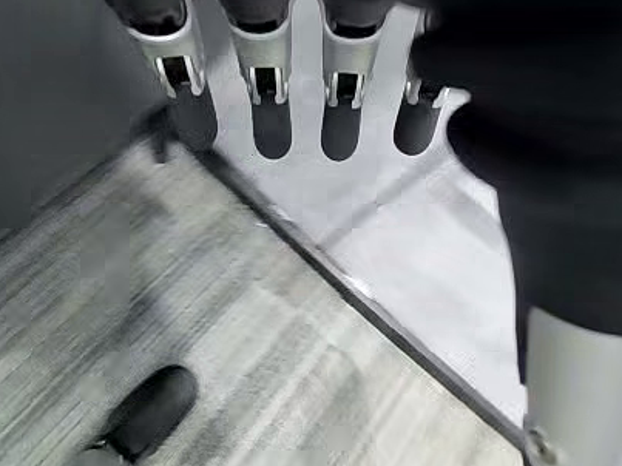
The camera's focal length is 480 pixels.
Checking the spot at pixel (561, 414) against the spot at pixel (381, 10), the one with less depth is the spot at pixel (561, 414).
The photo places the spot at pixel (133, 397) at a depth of 56.4 centimetres.
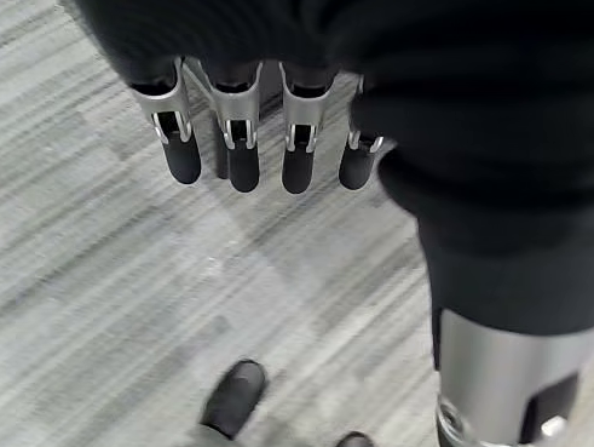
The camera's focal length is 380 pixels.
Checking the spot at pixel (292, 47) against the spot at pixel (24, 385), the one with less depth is the spot at pixel (292, 47).
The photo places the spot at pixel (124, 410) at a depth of 52.5 centimetres.
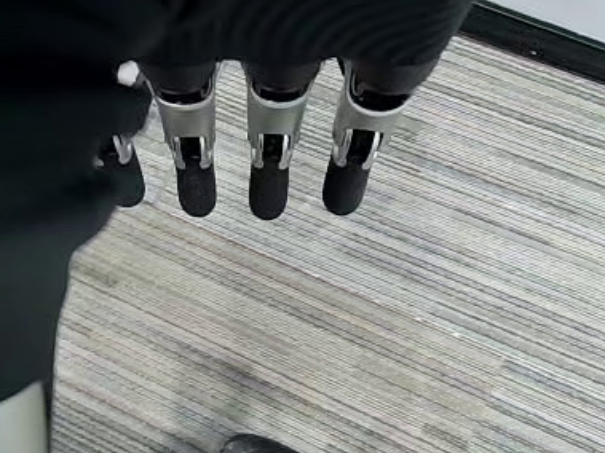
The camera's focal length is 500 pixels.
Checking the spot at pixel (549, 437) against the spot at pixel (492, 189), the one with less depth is the spot at pixel (549, 437).
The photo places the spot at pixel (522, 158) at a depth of 70.7 centimetres.
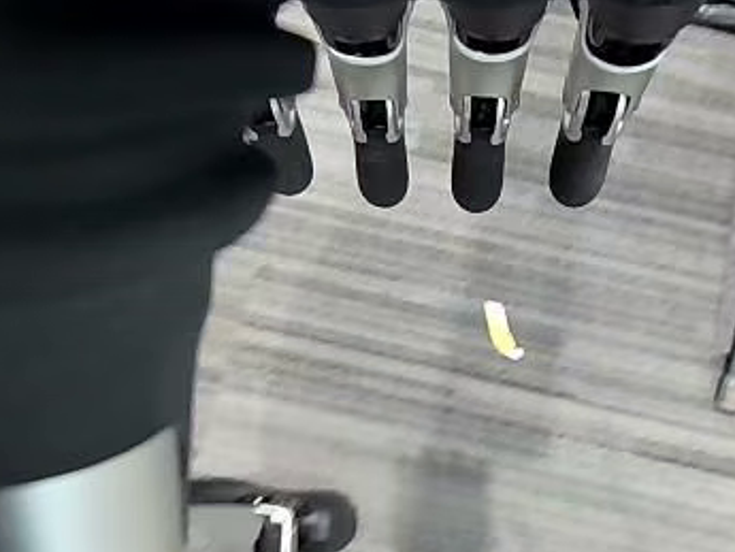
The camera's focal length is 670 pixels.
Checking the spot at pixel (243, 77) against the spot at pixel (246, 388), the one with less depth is the spot at pixel (243, 77).
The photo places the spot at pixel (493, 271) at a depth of 66.9 centimetres.
